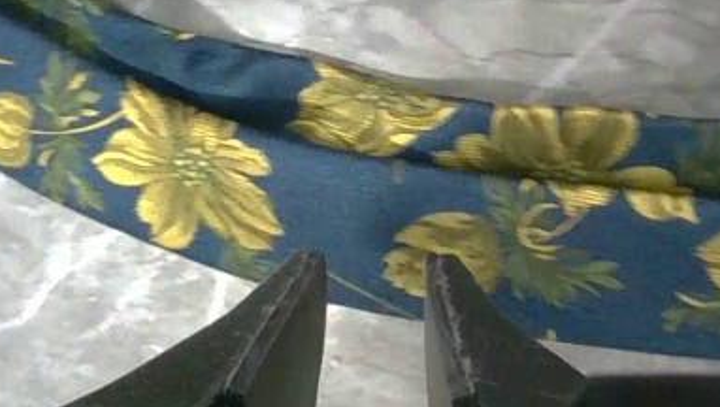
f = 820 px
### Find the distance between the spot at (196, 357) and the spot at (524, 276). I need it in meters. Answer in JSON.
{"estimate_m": 0.091}

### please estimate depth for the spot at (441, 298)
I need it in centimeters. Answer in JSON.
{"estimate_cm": 11.4}

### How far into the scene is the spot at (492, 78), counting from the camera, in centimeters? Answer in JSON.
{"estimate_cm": 17.1}

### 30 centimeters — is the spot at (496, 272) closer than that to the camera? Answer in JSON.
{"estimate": true}

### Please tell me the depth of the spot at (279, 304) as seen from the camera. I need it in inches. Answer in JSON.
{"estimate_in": 4.4}

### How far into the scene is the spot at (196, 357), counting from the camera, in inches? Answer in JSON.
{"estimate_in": 3.7}

